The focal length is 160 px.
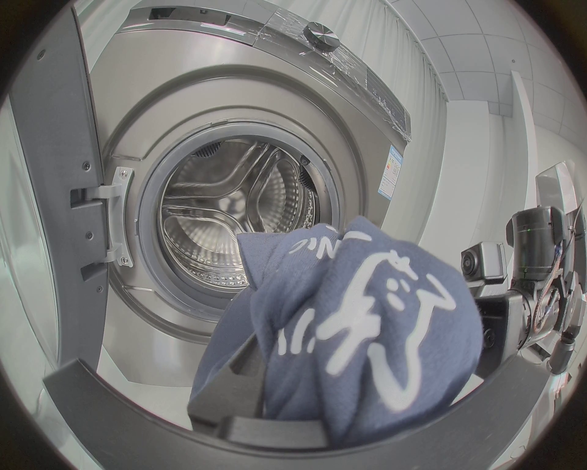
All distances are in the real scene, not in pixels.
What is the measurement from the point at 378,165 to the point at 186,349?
52.5 centimetres

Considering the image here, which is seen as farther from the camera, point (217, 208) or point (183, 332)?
point (217, 208)

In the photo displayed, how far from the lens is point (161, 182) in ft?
0.488

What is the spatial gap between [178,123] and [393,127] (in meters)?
0.386

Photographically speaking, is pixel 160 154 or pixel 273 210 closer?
pixel 160 154

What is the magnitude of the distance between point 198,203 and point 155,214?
0.952 ft

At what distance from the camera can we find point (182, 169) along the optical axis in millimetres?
384

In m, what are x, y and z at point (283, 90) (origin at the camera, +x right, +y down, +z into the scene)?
(-0.013, -0.199, 0.171)

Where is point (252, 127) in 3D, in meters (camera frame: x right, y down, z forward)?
(-0.051, -0.134, 0.172)

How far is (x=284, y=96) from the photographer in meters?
0.176

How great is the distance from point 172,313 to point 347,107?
0.446 m

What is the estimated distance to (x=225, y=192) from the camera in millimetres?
447

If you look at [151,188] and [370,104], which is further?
[370,104]

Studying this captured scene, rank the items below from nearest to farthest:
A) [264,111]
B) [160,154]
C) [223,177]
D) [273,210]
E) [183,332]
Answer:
[160,154]
[264,111]
[183,332]
[223,177]
[273,210]

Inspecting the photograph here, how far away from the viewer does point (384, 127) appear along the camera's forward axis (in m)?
0.256

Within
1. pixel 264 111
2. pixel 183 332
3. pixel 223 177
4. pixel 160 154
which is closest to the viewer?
pixel 160 154

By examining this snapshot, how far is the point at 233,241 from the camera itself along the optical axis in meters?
0.512

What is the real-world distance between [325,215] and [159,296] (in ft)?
1.033

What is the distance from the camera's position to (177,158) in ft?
0.487

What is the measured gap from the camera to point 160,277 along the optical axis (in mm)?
183

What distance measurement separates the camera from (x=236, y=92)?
5.97 inches

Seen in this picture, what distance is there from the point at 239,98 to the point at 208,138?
2.66 inches

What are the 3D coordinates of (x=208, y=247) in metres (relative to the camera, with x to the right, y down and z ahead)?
(-0.271, 0.043, 0.472)
